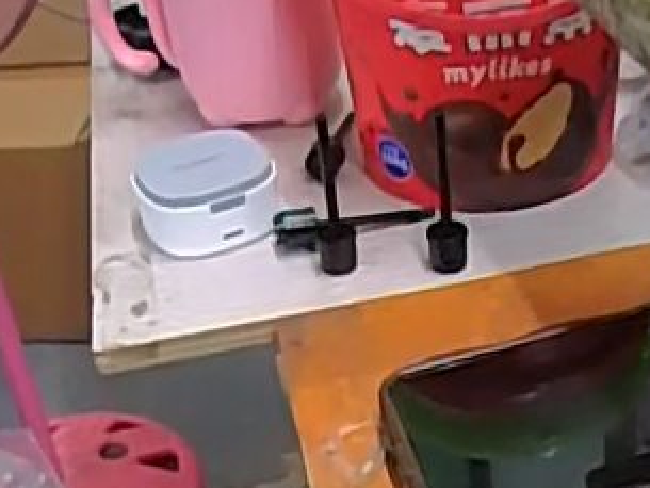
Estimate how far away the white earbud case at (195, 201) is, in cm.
48.6
